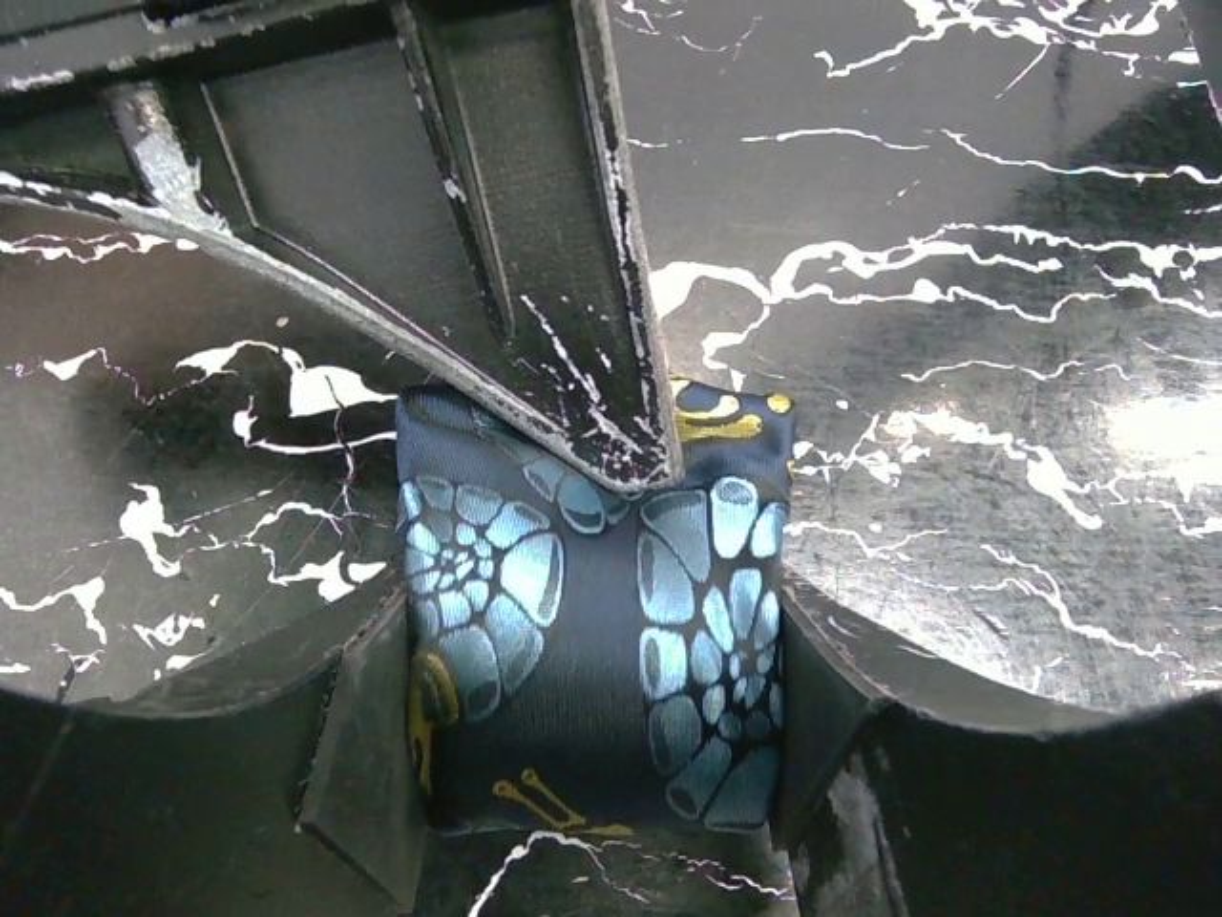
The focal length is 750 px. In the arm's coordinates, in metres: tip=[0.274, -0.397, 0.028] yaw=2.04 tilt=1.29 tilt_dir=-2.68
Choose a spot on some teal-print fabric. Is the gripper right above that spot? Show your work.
Teal-print fabric: at (600, 663)
Going straight down, the gripper lands at: (604, 562)
Offset right in the image: about -0.001 m
Offset up in the image: about -0.026 m
Image right, in the arm's axes = (cos(yaw), sin(yaw)) = (cos(2.04), sin(2.04)) = (-0.452, 0.892)
Image up, in the arm's axes = (-sin(yaw), cos(yaw)) = (-0.892, -0.452)
Move = offset right * image right + offset up * image up = -0.001 * (-0.452, 0.892) + (-0.026) * (-0.892, -0.452) = (0.024, 0.011) m
New position = tip + move = (0.274, -0.397) + (0.024, 0.011) = (0.298, -0.386) m
Distance to move = sqrt(0.024^2 + 0.011^2) = 0.026 m
Lined up (within 0.02 m)? 0.026 >= 0.02, so no
